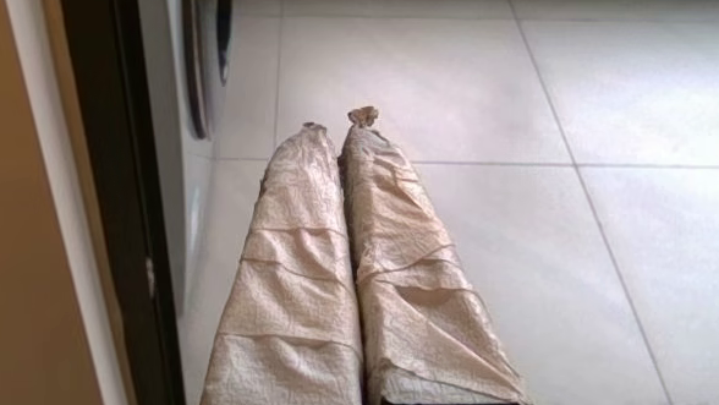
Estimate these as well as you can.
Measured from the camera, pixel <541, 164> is 5.6 ft away.
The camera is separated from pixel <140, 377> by 2.8 ft.
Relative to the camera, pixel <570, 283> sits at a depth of 4.8 ft.
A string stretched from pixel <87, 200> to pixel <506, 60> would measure 4.9 ft.
